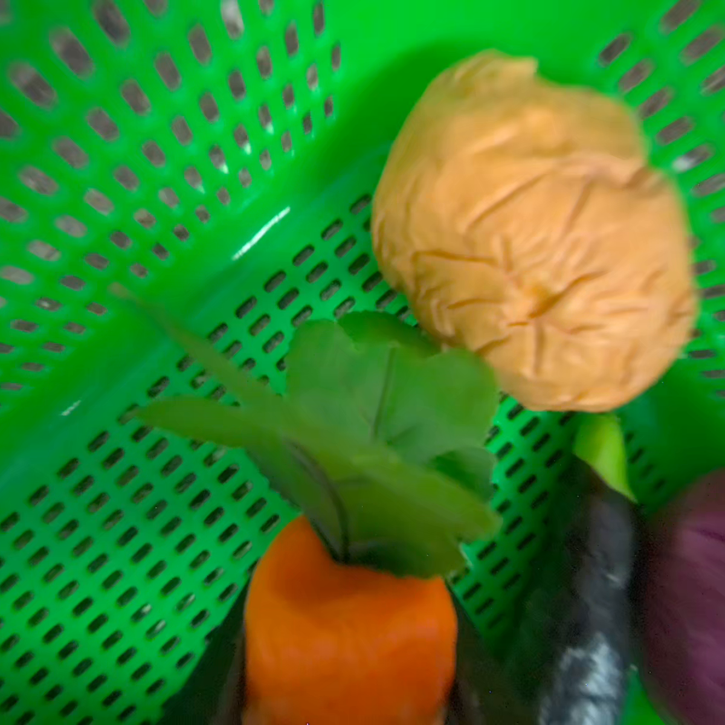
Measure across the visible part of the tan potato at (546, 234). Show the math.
Actual span: about 7.5 cm
Endpoints: (403, 127), (686, 340)
Span in pixels = sqrt((686 - 403)^2 + (340 - 127)^2) = 354 px
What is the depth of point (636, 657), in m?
0.105
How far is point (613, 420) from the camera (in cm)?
12.1
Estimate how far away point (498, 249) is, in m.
0.080
